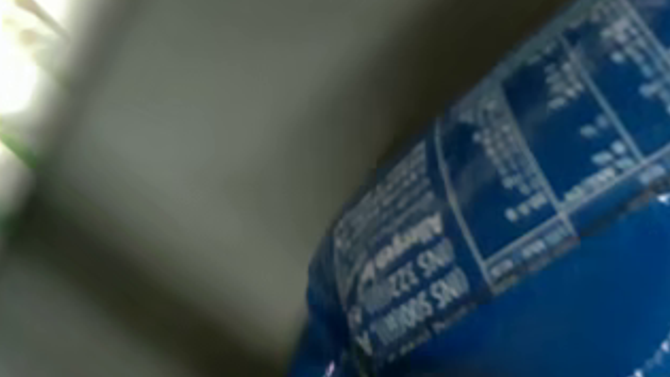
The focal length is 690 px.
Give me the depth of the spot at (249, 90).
Depth: 10.7 centimetres.
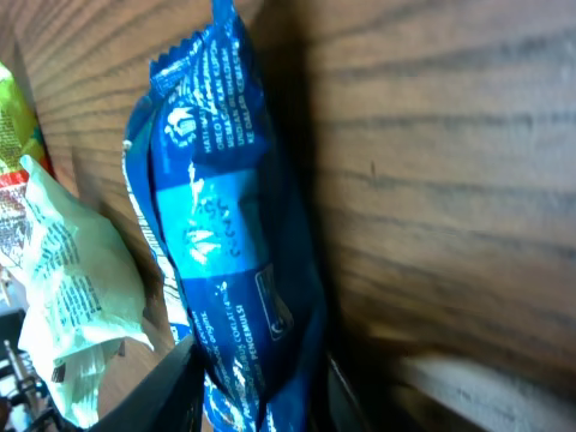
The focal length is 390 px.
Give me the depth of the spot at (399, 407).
Depth: 8.7 centimetres.
